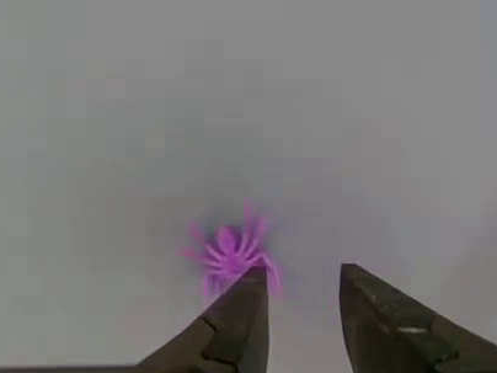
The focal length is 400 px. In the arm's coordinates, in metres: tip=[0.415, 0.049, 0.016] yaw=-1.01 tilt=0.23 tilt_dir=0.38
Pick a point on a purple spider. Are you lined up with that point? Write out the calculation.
Purple spider: pixel (229, 254)
Where the gripper would land: (295, 271)
Offset right in the image ≈ -0.021 m
Offset up in the image ≈ 0.006 m
Image right, in the arm's axes = (cos(yaw), sin(yaw)) = (cos(-1.01), sin(-1.01)) = (0.532, -0.847)
Image up, in the arm's axes = (-sin(yaw), cos(yaw)) = (0.847, 0.532)
Move = offset right · image right + offset up · image up = -0.021 · (0.532, -0.847) + 0.006 · (0.847, 0.532) = (-0.006, 0.021) m
Goal = tip + move = (0.415, 0.049) + (-0.006, 0.021) = (0.409, 0.070) m
Length of the move = √((-0.006)² + 0.021²) = 0.022 m
Lined up (within 0.02 m)? 0.022 ≥ 0.02, so no
